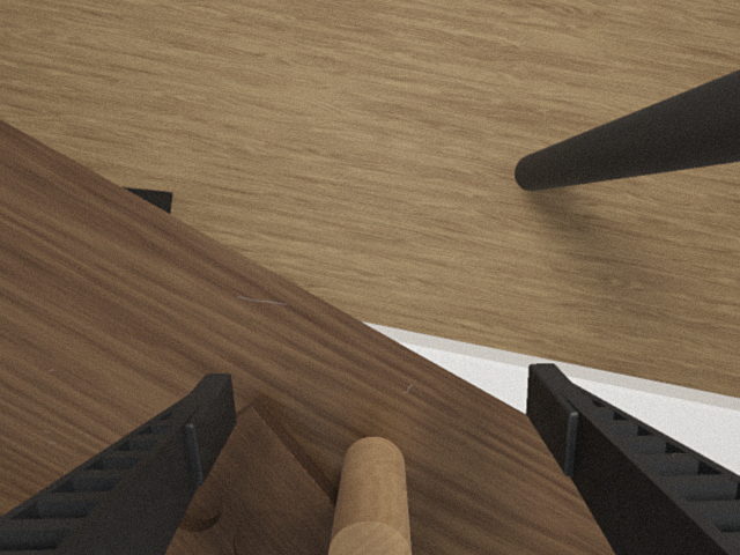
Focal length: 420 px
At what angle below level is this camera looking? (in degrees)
81

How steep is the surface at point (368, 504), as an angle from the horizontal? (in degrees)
90

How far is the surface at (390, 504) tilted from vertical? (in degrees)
0

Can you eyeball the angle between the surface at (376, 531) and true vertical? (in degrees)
90

